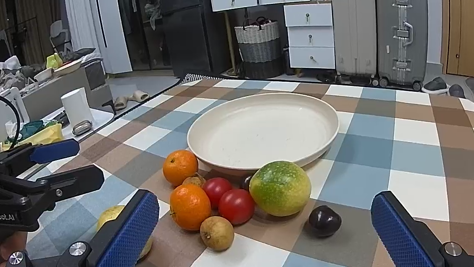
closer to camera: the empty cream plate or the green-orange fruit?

green-orange fruit

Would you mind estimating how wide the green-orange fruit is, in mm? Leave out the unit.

48

